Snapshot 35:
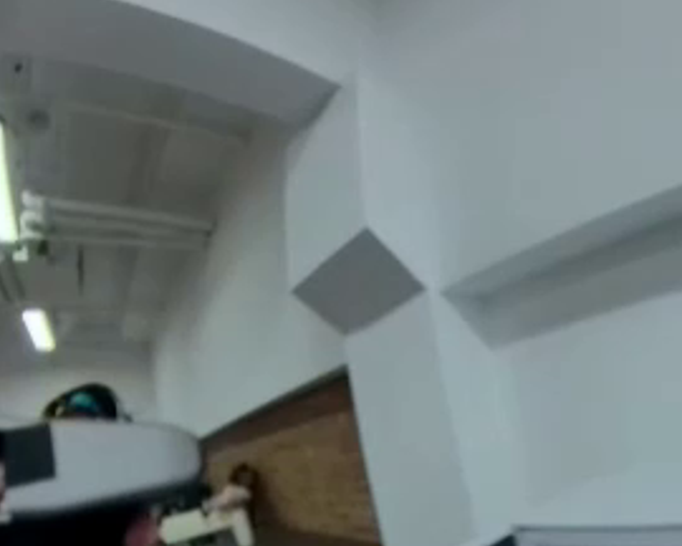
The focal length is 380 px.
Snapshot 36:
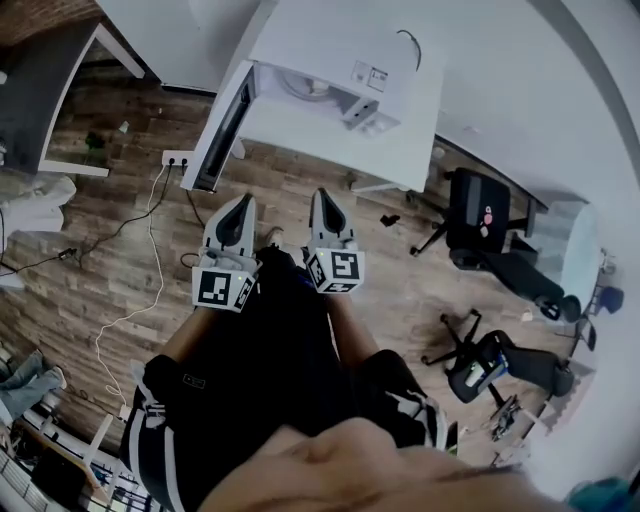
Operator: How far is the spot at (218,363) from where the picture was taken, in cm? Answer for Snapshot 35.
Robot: The spot at (218,363) lies at roughly 276 centimeters from the camera.
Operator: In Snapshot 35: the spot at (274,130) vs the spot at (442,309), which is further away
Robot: Depth comparison of the spot at (274,130) and the spot at (442,309): the farther is the spot at (274,130).
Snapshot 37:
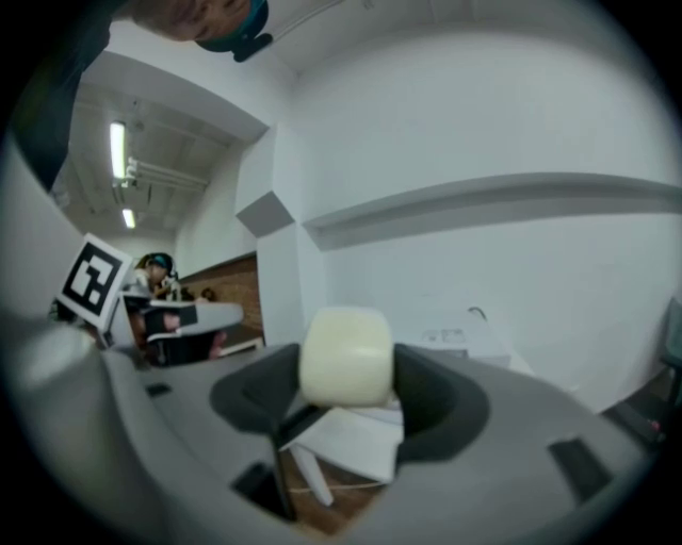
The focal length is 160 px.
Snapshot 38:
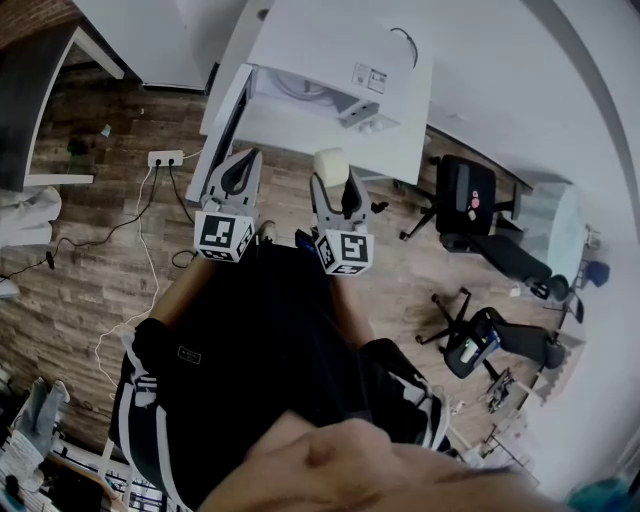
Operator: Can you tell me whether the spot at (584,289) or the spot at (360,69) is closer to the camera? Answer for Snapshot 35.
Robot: When the spot at (584,289) and the spot at (360,69) are compared by distance to the camera, the closer is the spot at (584,289).
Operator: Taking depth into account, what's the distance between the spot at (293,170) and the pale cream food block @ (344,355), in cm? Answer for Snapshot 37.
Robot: Between the spot at (293,170) and the pale cream food block @ (344,355), the distance is 101 centimeters.
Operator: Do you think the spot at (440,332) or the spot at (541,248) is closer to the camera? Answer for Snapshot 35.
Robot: Measured from the camera, the closer of the spot at (440,332) and the spot at (541,248) is the spot at (541,248).
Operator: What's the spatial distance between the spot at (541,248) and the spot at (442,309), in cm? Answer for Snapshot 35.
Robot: Between the spot at (541,248) and the spot at (442,309), the distance is 29 centimeters.
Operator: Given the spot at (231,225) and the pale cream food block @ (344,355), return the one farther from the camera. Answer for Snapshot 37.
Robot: Measured from the camera, the farther of the spot at (231,225) and the pale cream food block @ (344,355) is the spot at (231,225).
